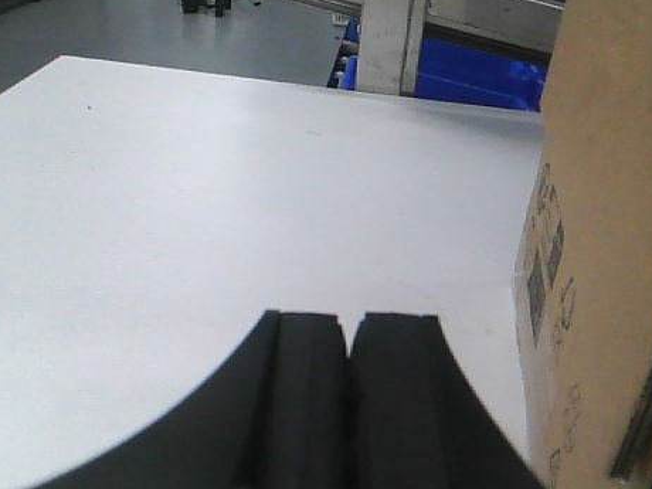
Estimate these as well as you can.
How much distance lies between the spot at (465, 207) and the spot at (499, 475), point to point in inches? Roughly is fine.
19 inches.
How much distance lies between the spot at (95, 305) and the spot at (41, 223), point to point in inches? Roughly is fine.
4 inches.
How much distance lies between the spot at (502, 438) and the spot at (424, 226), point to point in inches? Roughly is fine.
17 inches.
